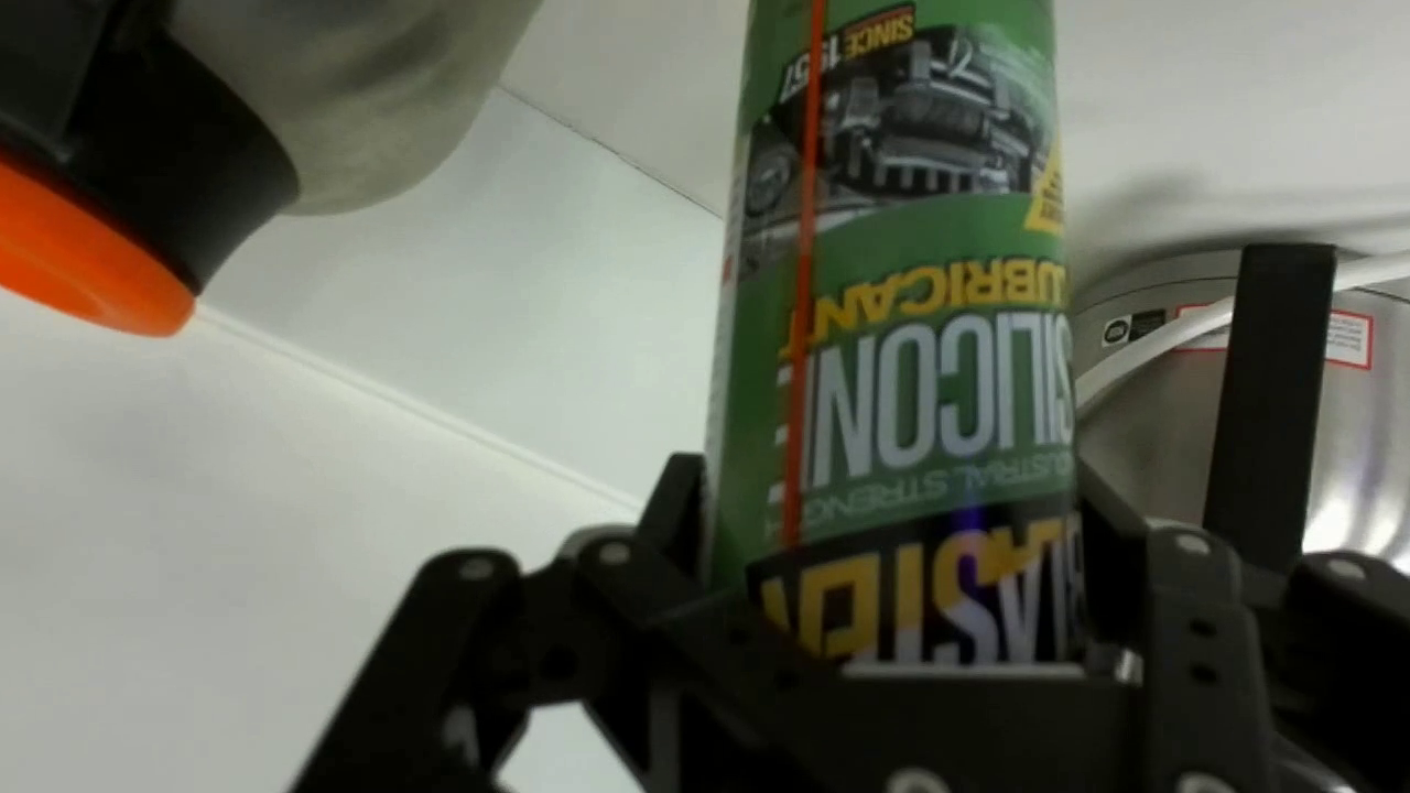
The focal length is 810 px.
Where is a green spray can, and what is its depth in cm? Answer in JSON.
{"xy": [928, 574], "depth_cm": 11.0}
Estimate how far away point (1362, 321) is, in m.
0.282
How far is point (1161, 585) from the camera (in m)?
0.105
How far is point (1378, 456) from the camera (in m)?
0.275
